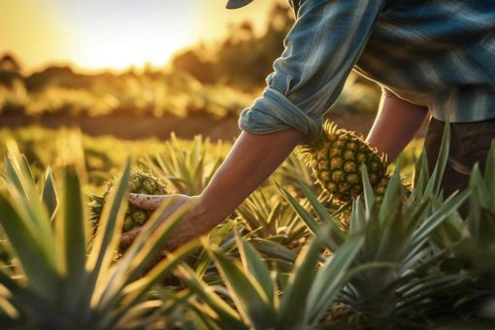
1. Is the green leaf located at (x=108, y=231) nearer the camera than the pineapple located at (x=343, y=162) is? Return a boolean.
true
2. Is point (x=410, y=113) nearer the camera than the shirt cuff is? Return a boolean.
false
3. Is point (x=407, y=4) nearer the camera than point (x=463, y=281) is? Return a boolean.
false
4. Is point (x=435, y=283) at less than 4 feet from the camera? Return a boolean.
false
